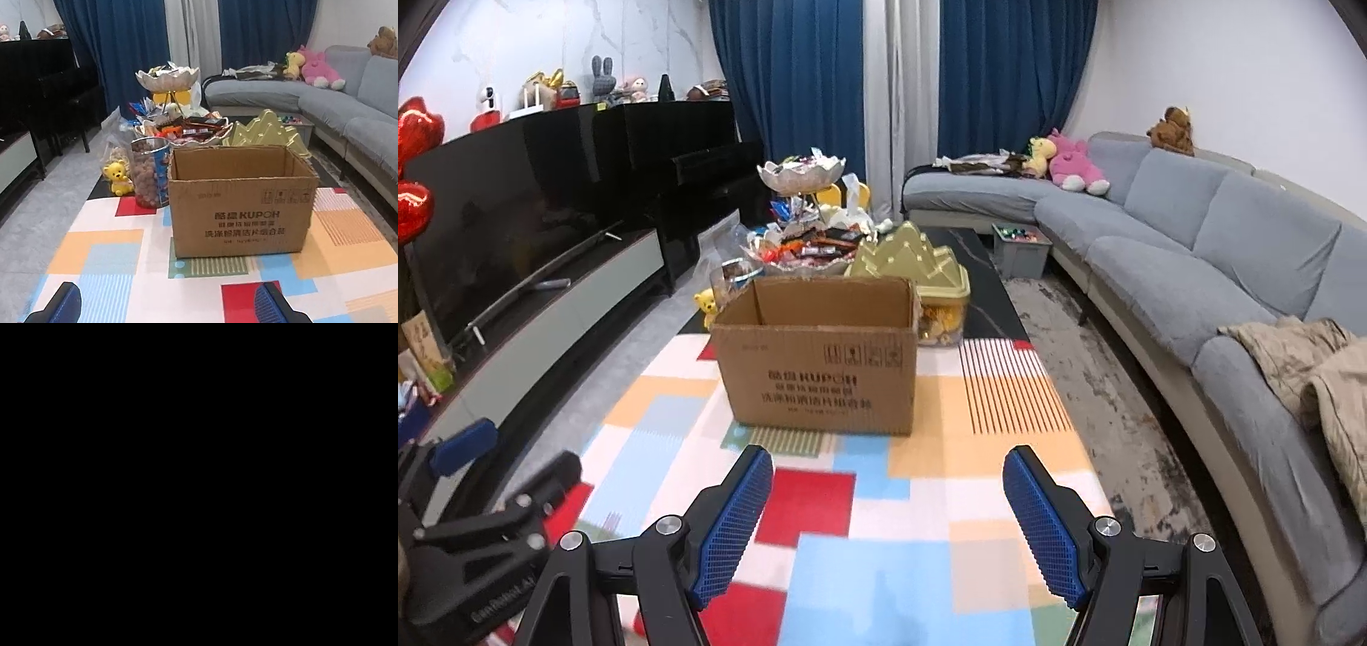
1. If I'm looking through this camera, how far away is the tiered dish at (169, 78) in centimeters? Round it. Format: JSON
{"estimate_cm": 73}
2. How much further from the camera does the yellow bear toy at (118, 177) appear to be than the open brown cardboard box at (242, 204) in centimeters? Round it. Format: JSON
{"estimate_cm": 25}
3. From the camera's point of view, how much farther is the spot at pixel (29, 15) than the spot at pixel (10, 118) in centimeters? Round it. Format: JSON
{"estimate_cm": 53}
